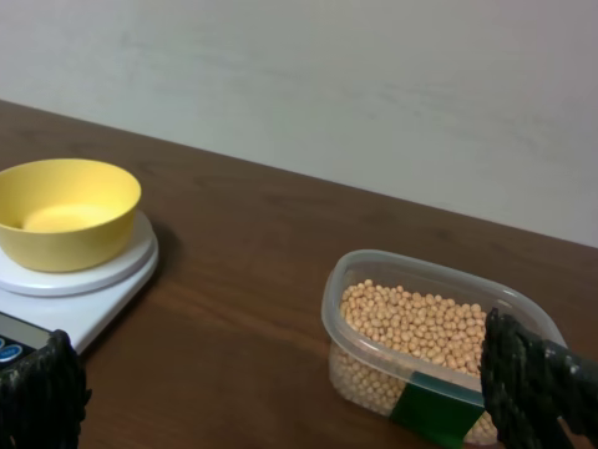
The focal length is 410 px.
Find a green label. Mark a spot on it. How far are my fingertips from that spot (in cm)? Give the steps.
Where the fingertips would meet: at (268, 371), depth ~ 9.5 cm
Green label: at (437, 407), depth ~ 23.7 cm
Ahead = object depth - fingertip depth = 23.7 - 9.5 = 14.2 cm
Right of the fingertips ~ 10.0 cm
Down from the fingertips ~ 7.4 cm
Distance = sqrt(ahead**2 + right**2 + down**2) = sqrt(14.2**2 + 10.0**2 + 7.4**2) = 18.9 cm
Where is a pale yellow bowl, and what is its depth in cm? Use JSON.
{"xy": [55, 205], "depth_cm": 36.3}
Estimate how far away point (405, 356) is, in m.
0.24
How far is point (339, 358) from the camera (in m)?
0.28
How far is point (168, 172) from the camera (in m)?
0.57
